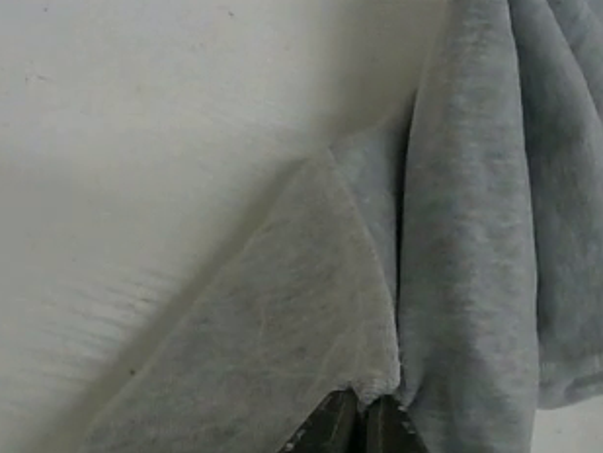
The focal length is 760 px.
Say which is nearer to the lens: the surface at column 162, row 174 or the surface at column 174, row 411.
Answer: surface at column 174, row 411
Given 20 cm, is the surface at column 451, row 438 nearer the camera than that? Yes or no?
Answer: No.
distance the surface at column 322, row 219 and the surface at column 180, row 270
Answer in centimetres. Just the number.
Answer: 5.1
Depth of the surface at column 180, row 270 from the viewer? Answer in centimetres. Just the number.
Answer: 26.1
What's the distance from my viewpoint to the surface at column 190, row 266? Answer in centimetres. Just the number.
Answer: 26.3
